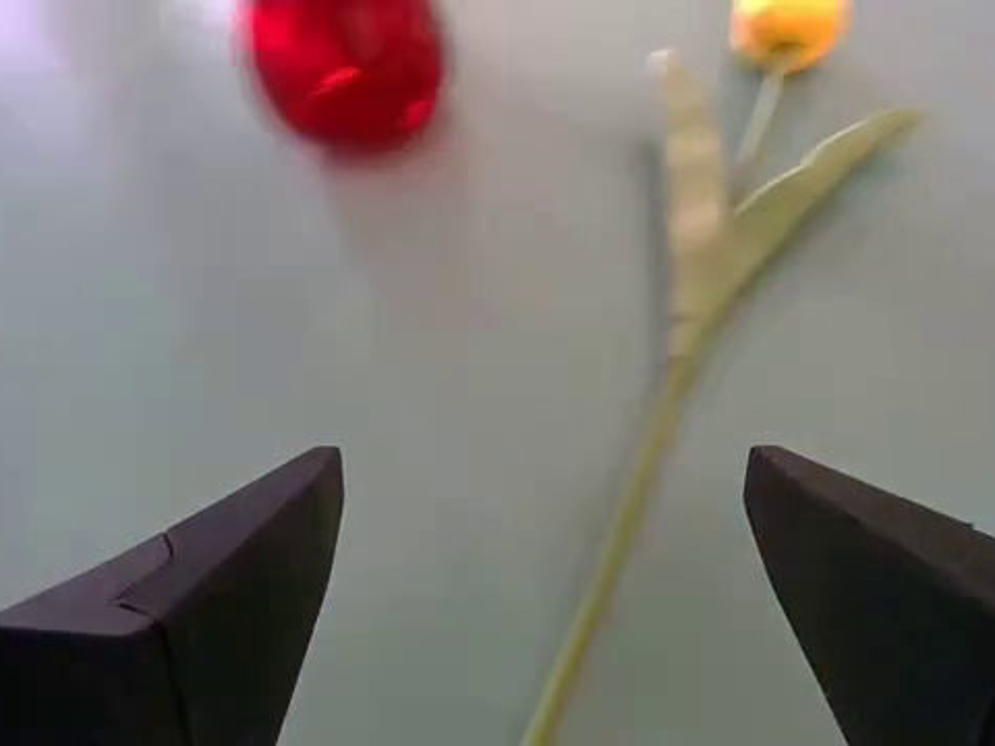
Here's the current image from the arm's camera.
[request] One statement says the red vase is right of the image centre; another says it is left. Which should be accepted, the second or the first?
Options: the second | the first
[reply] the second
[request] Suppose the arm on whichever side of the frame is closer handles the red vase. Is that the right-side arm?
Options: no | yes
[reply] no
